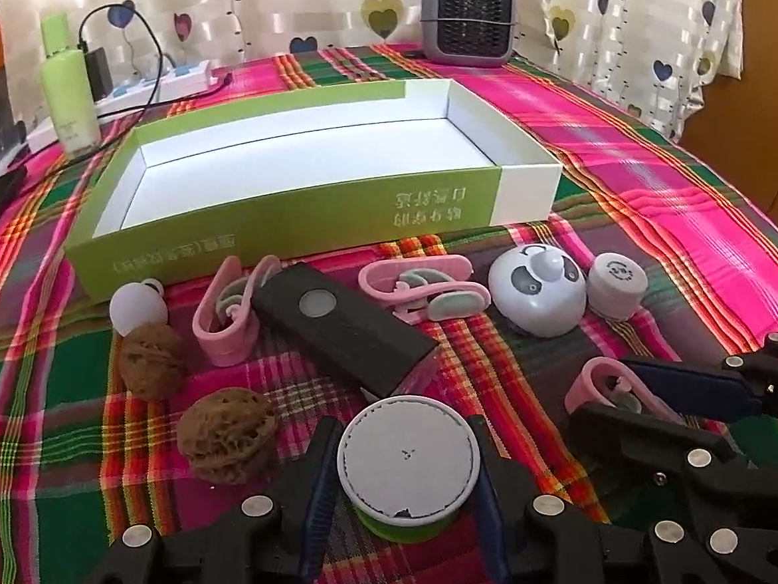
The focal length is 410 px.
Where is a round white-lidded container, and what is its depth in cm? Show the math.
Pixel: (407, 459)
Edge pixels: (341, 484), (476, 439)
Size in pixels = √((476 − 341)² + (484 − 439)²) = 142 px
True size ≈ 3.4 cm
Depth = focal length × true size / size in pixels = 410 × 3.4 / 142 = 9.8 cm
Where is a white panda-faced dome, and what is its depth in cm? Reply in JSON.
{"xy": [537, 287], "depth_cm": 15.0}
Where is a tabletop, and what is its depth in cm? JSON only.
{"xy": [632, 151], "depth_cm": 29.2}
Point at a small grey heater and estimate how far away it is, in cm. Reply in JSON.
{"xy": [467, 14], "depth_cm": 37.9}
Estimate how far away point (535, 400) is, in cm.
13.7
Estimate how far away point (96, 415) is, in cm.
12.3
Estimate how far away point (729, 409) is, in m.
0.101
